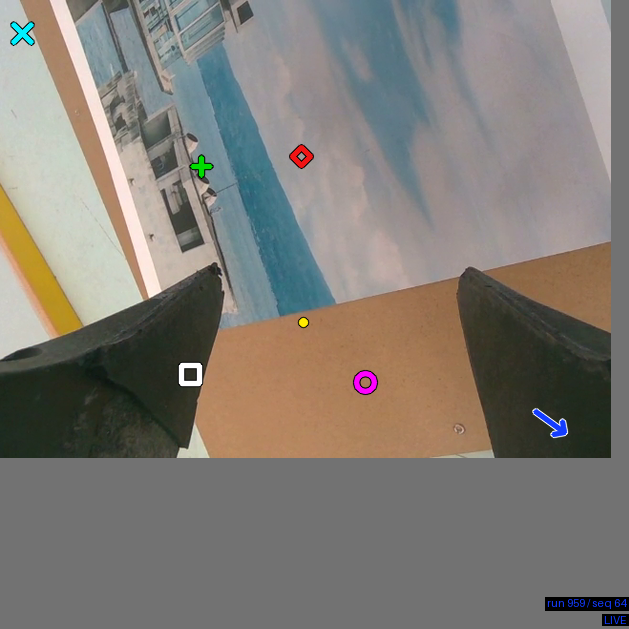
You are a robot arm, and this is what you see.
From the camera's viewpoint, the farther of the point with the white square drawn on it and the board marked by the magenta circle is the board marked by the magenta circle.
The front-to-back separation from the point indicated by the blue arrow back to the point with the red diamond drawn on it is 0.143 m.
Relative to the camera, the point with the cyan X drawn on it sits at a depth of 0.345 m.
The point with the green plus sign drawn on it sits 0.257 m from the camera.
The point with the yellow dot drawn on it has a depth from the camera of 0.234 m.
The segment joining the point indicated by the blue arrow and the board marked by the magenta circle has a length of 0.150 m.
